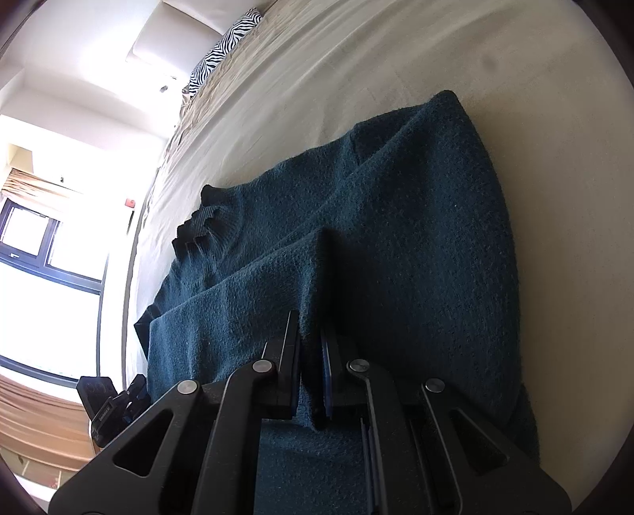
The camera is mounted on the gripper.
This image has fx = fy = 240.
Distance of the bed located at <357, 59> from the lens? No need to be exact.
0.16 metres
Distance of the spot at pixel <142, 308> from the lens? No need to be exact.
0.44 metres
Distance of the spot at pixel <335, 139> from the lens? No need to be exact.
0.15 metres
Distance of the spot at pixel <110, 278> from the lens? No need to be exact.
1.83 metres
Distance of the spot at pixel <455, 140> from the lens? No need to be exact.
0.09 metres
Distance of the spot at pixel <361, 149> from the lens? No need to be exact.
0.13 metres
